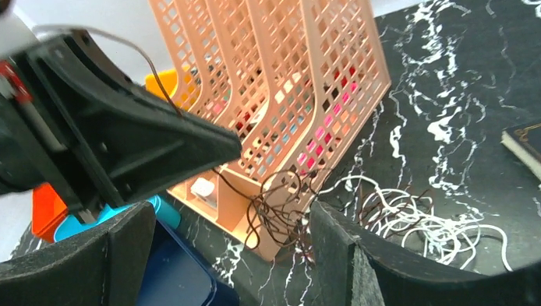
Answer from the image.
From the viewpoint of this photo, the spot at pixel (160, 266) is 50 centimeters away.
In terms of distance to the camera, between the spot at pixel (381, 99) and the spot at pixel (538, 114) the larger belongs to the spot at pixel (381, 99).
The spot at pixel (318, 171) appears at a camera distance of 45 centimeters.
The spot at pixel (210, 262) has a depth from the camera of 46 centimeters.
